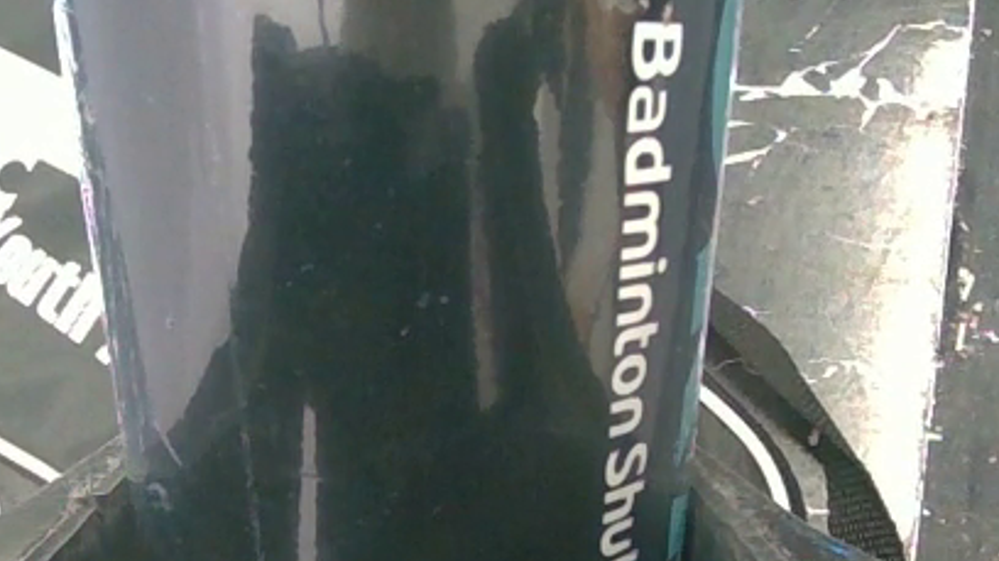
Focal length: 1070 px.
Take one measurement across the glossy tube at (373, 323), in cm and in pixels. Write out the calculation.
Real size ≈ 5.6 cm
Edges: (111, 323), (701, 323)
Apparent size = 701 - 111 = 590 px
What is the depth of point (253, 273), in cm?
8.7
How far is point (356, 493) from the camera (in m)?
0.094
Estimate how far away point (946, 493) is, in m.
0.269
